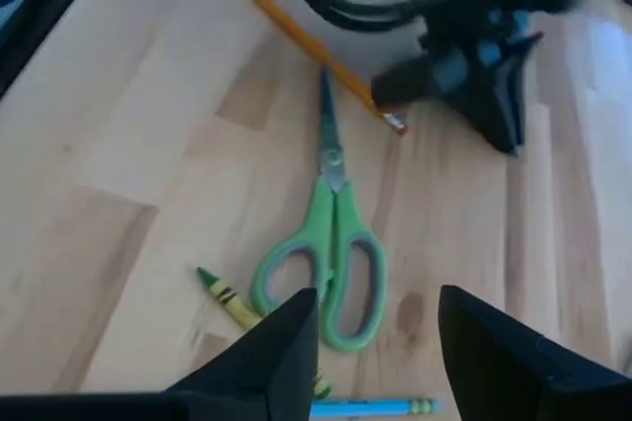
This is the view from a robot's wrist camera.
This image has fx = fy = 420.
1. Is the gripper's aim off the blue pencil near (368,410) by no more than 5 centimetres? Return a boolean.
false
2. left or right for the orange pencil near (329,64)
left
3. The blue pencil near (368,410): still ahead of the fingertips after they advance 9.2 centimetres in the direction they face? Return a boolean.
false
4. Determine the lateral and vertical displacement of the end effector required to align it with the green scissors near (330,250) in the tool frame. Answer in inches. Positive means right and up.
[-0.6, -1.6]
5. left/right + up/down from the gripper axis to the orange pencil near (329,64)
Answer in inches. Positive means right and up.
[-0.7, 2.5]
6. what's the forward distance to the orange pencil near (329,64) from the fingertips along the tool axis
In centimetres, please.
22.5
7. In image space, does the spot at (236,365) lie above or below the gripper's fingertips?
below
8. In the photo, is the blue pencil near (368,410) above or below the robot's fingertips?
below
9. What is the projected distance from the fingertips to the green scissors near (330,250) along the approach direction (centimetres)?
12.7
